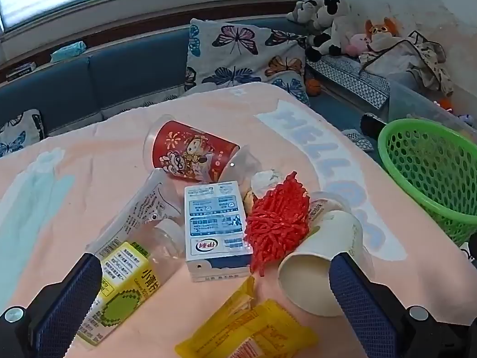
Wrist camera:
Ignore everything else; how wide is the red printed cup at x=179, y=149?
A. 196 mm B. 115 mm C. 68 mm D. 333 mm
C
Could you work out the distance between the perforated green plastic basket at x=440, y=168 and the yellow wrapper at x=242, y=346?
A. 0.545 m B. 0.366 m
A
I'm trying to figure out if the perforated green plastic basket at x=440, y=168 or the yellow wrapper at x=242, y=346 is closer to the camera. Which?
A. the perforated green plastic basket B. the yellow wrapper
B
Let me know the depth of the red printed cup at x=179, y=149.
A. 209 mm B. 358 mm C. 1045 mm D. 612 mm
B
